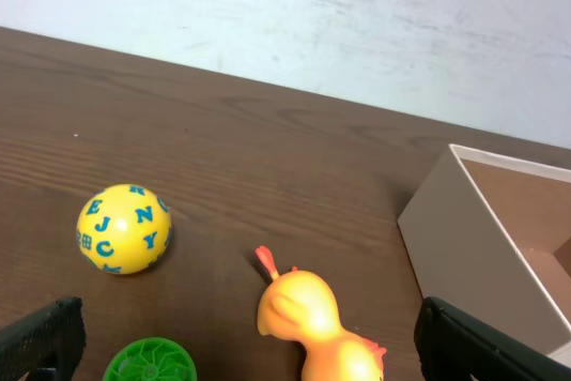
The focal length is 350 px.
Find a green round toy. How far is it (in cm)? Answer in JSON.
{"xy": [153, 362], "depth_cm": 20.0}
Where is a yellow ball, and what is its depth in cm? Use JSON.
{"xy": [125, 217], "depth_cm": 22.9}
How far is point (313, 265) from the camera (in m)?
0.309
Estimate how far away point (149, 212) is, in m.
0.240
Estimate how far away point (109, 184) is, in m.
0.338
